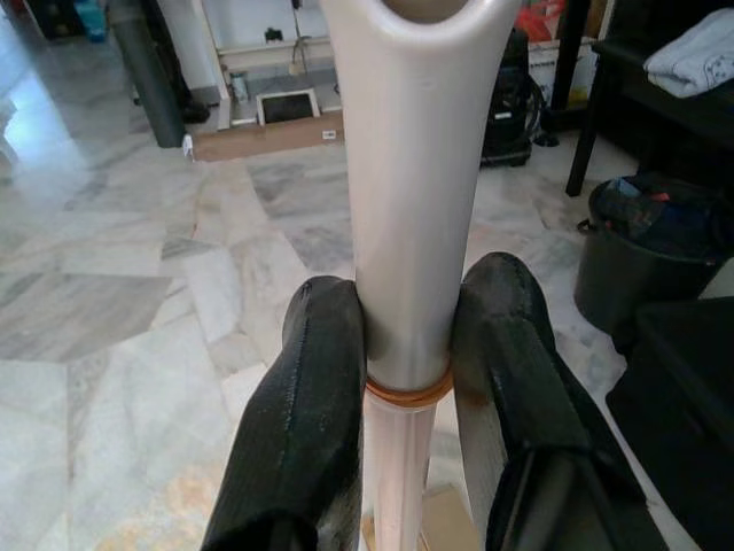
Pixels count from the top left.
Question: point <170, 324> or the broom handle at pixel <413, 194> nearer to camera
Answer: broom handle at pixel <413, 194>

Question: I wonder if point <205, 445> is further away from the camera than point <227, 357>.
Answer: nope

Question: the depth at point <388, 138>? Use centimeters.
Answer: 6.6

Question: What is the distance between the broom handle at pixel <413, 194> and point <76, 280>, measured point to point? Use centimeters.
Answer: 140.5

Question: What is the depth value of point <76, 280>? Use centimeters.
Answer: 123.1

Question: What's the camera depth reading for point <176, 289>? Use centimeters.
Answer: 119.3

